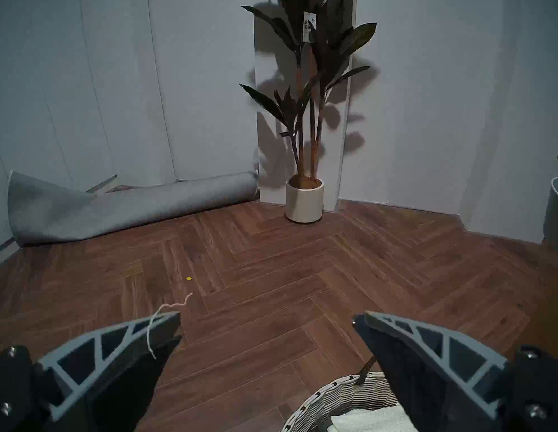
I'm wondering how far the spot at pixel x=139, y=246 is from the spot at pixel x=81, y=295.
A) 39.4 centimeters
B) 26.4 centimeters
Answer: A
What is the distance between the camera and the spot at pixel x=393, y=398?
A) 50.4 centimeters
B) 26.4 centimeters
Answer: A
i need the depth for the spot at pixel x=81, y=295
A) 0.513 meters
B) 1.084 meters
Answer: B
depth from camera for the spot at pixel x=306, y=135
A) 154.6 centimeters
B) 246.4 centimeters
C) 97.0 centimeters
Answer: A
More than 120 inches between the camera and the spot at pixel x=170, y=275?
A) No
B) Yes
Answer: A
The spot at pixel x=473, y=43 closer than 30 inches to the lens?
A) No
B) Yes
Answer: A
